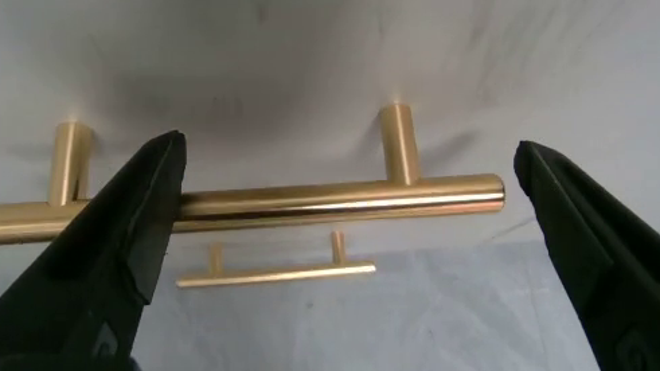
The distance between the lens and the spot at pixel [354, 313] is 51.8 centimeters.
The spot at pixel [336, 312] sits 51.8 centimeters from the camera.
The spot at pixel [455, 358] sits 51.1 centimeters from the camera.
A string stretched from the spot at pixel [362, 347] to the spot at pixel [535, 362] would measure 19.8 centimeters.
